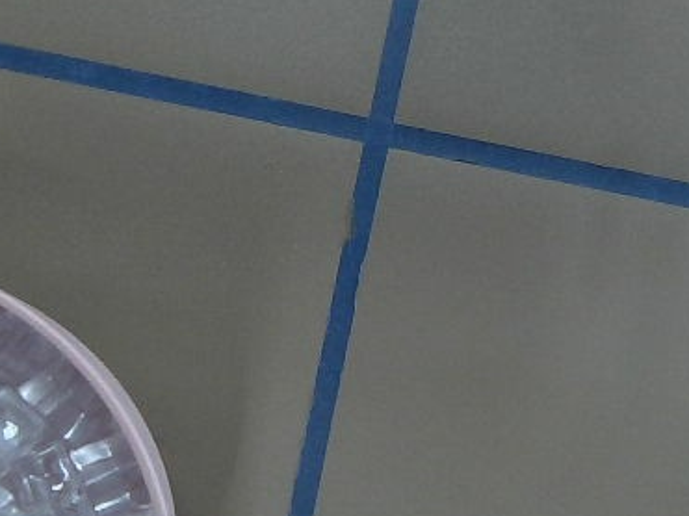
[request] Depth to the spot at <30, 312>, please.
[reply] 25.7cm
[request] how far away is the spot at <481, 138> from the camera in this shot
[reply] 34.8cm
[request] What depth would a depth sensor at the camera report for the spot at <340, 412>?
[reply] 34.7cm
